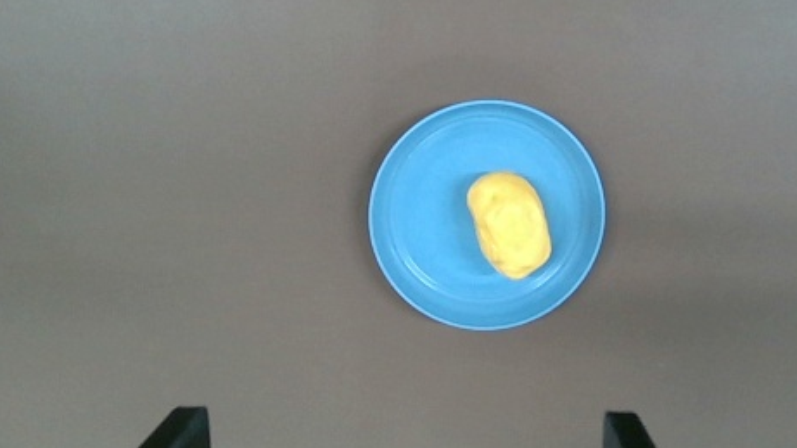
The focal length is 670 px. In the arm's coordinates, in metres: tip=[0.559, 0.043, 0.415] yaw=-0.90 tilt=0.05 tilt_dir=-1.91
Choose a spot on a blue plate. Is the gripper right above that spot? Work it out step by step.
Blue plate: at (431, 258)
Where the gripper would land: (426, 175)
Offset right in the image ≈ 0.003 m
Offset up in the image ≈ -0.073 m
Image right, in the arm's axes = (cos(yaw), sin(yaw)) = (cos(-0.90), sin(-0.90)) = (0.622, -0.783)
Image up, in the arm's axes = (-sin(yaw), cos(yaw)) = (0.783, 0.622)
Move = offset right * image right + offset up * image up = 0.003 * (0.622, -0.783) + (-0.073) * (0.783, 0.622) = (-0.055, -0.048) m
New position = tip + move = (0.559, 0.043) + (-0.055, -0.048) = (0.504, -0.005) m
Length of the move = sqrt((-0.055)^2 + (-0.048)^2) = 0.073 m
Lined up (within 0.02 m)? 0.073 >= 0.02, so no
